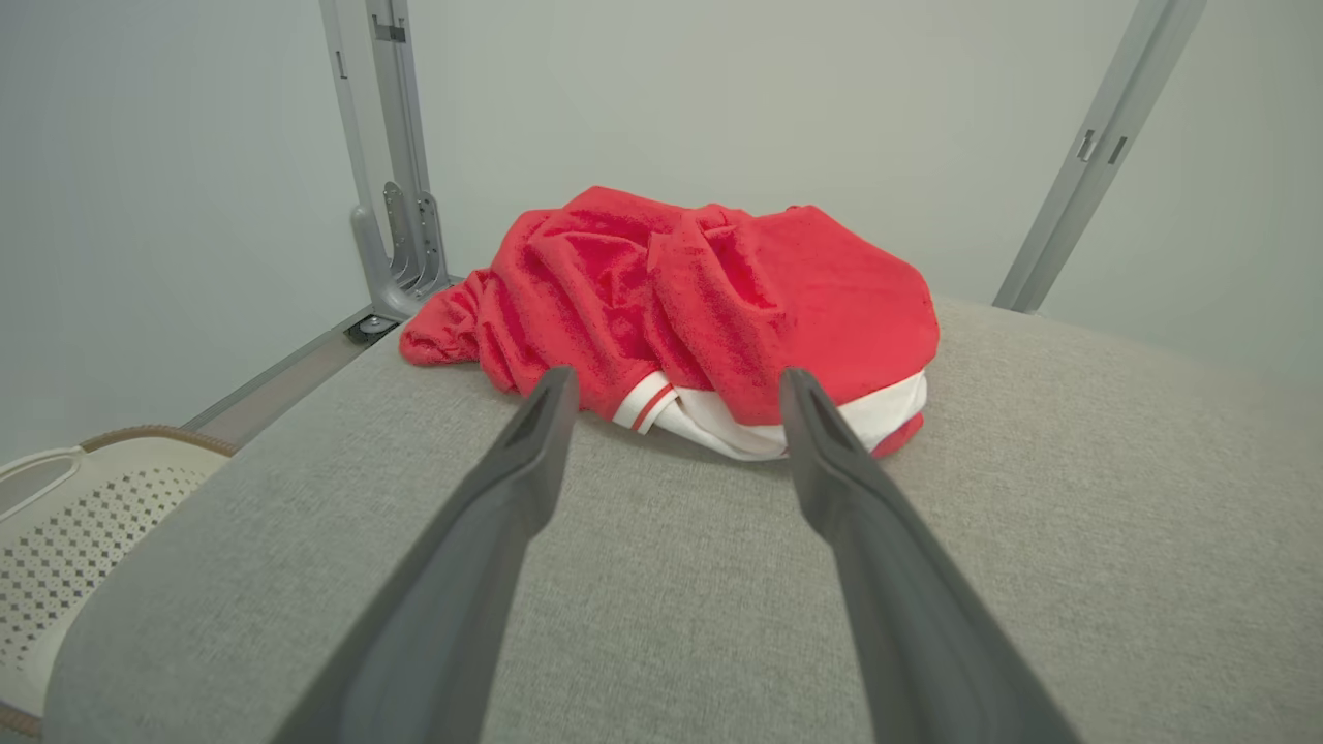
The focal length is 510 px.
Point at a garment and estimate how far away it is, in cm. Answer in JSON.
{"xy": [703, 300], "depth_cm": 24.4}
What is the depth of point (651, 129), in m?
0.76
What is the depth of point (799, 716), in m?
0.18
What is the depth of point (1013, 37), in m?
0.59
